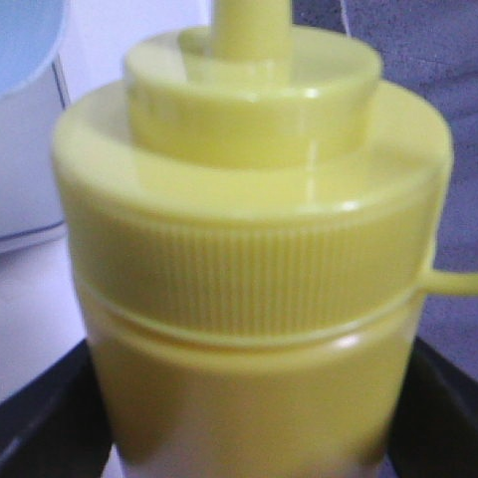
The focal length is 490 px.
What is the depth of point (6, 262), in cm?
22.5
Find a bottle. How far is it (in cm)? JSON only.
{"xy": [253, 186], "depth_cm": 5.6}
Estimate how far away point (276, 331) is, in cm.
6.1
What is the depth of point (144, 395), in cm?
7.2
